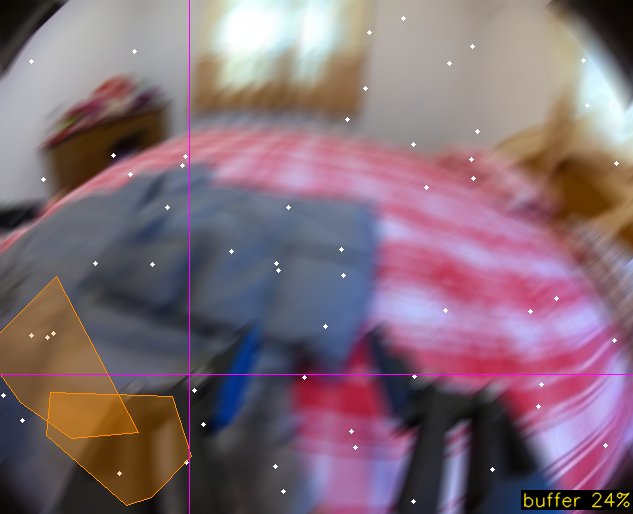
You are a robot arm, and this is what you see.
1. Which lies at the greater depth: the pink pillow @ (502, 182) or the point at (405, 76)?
Of the pair the pink pillow @ (502, 182) and the point at (405, 76), the one farther out is the point at (405, 76).
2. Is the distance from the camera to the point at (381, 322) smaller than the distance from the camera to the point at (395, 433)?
no
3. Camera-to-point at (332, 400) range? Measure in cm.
The distance between the camera and the point at (332, 400) comes out to 14.7 cm.
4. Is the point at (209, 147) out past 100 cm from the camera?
no
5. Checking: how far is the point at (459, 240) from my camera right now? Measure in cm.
The point at (459, 240) lies at roughly 35.7 cm from the camera.
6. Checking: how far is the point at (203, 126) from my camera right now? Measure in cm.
The point at (203, 126) lies at roughly 181.8 cm from the camera.
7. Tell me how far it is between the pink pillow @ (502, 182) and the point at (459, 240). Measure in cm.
The estimated distance from the point at (459, 240) to the pink pillow @ (502, 182) is 64.6 cm.
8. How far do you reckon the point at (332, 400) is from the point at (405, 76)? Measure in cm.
In the real scene, the point at (332, 400) and the point at (405, 76) are separated by 222.3 cm, point to point.
